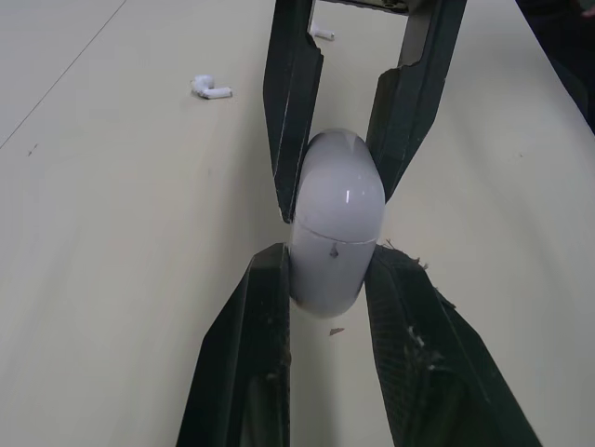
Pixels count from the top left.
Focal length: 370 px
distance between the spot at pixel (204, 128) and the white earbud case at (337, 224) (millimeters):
200
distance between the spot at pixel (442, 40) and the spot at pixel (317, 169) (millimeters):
50
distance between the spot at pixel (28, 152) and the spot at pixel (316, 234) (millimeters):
254
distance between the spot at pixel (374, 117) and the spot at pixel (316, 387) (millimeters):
108
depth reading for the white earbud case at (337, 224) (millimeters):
77
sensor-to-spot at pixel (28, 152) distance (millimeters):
244
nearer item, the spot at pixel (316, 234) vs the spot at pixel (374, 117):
spot at pixel (316, 234)
